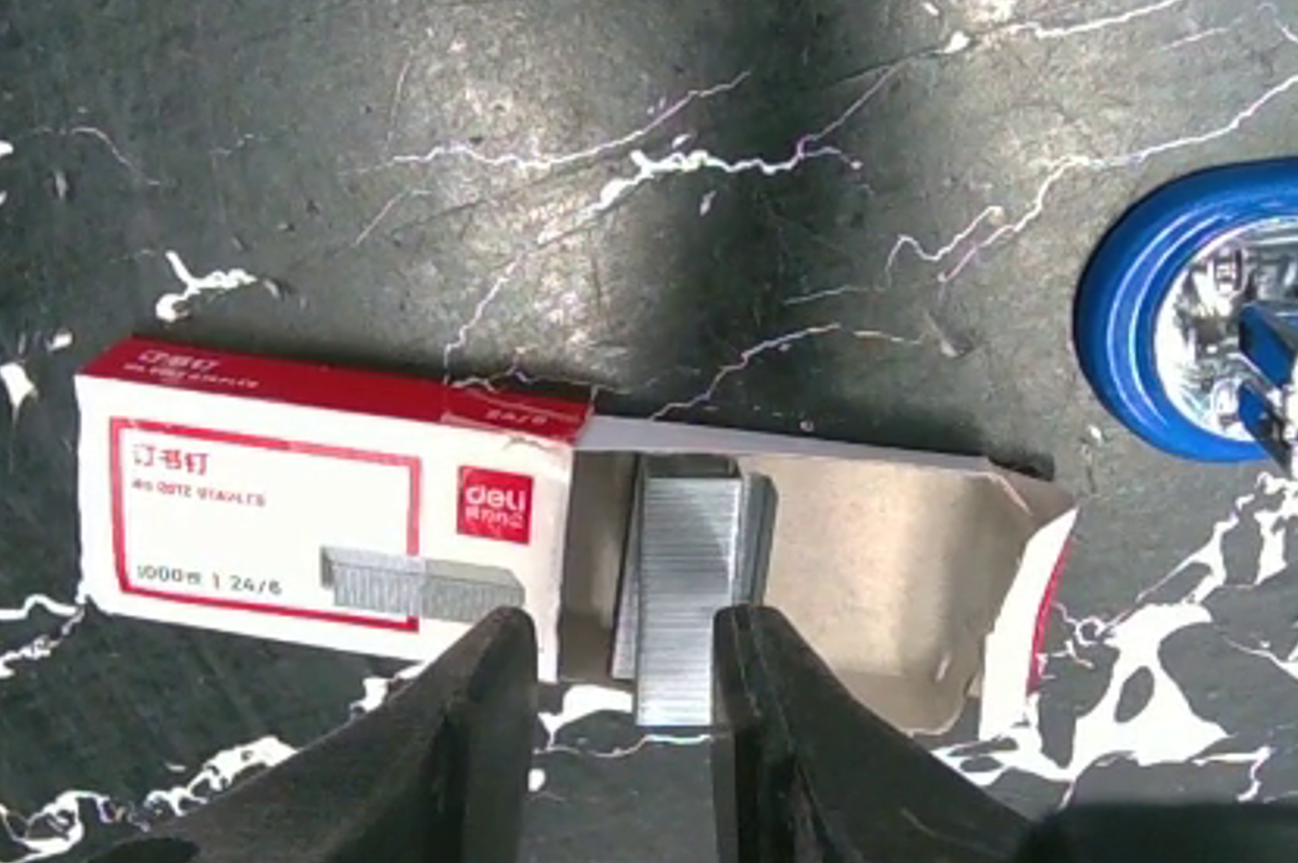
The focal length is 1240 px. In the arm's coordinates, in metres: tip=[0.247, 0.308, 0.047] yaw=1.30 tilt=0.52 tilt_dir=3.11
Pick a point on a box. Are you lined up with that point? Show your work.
Box: at (267, 495)
Where the gripper would land: (646, 559)
Gap right in the image ≈ -0.051 m
Gap up in the image ≈ 0.008 m
Image right, in the arm's axes = (cos(yaw), sin(yaw)) = (cos(1.30), sin(1.30)) = (0.267, 0.964)
Image up, in the arm's axes = (-sin(yaw), cos(yaw)) = (-0.964, 0.267)
Move = gap right × image right + gap up × image up = -0.051 × (0.267, 0.964) + 0.008 × (-0.964, 0.267) = (-0.021, -0.047) m
New position = tip + move = (0.247, 0.308) + (-0.021, -0.047) = (0.226, 0.261) m
Length of the move = √((-0.021)² + (-0.047)²) = 0.051 m
Lined up (within 0.02 m)? 0.051 ≥ 0.02, so no
